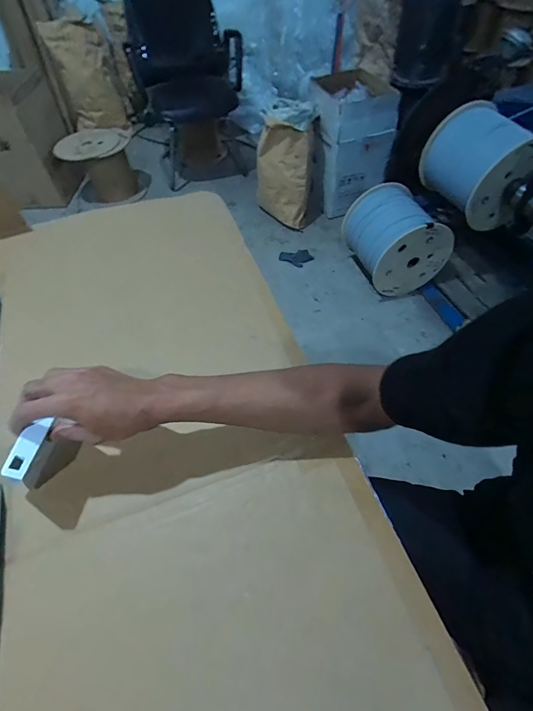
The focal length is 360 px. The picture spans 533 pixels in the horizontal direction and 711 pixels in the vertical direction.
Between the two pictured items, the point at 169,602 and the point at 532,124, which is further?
the point at 532,124

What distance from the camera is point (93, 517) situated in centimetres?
40.4

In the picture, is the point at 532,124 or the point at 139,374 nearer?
the point at 139,374

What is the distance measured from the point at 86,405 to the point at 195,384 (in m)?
0.106

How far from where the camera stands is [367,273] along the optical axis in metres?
1.594

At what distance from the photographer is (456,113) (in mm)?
1344

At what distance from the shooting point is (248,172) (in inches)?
87.93

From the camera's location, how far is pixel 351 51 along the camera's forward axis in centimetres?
180.8

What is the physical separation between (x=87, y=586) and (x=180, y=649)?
115 mm

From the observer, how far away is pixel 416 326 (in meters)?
1.426

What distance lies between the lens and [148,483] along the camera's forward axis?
0.436 metres

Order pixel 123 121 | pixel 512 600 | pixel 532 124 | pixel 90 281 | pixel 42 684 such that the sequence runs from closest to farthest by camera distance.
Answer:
pixel 42 684
pixel 512 600
pixel 90 281
pixel 532 124
pixel 123 121

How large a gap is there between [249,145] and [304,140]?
743 millimetres

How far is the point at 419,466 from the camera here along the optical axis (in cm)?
49.6

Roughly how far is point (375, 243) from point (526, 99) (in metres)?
0.663

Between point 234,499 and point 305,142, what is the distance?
62.21 inches

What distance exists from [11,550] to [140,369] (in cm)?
47.3

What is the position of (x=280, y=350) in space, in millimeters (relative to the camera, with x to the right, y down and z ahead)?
(20, -7, 521)

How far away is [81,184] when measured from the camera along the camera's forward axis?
1972mm

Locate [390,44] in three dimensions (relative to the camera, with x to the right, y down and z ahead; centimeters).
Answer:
(53.2, -133.4, 153.3)

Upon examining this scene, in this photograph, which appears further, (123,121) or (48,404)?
(123,121)

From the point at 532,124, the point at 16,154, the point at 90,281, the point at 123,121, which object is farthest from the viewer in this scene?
the point at 123,121

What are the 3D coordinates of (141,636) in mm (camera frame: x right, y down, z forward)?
(-122, 275, 350)
